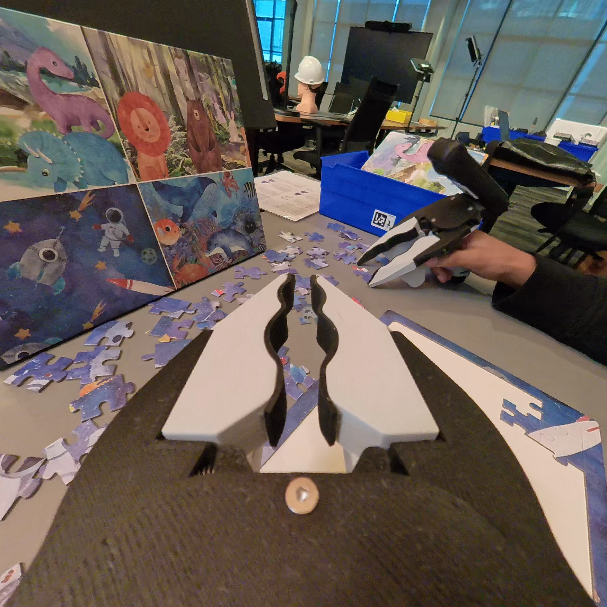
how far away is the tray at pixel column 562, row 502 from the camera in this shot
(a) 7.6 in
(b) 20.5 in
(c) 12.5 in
(a) 7.6 in
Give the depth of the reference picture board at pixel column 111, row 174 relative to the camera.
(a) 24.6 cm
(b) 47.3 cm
(a) 24.6 cm
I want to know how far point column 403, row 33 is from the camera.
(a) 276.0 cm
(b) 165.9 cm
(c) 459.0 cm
(c) 459.0 cm
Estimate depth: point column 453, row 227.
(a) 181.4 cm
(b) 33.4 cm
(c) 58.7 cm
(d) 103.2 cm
(b) 33.4 cm
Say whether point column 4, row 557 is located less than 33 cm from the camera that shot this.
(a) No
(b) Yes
(b) Yes
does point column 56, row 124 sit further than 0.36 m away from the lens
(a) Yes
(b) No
(b) No
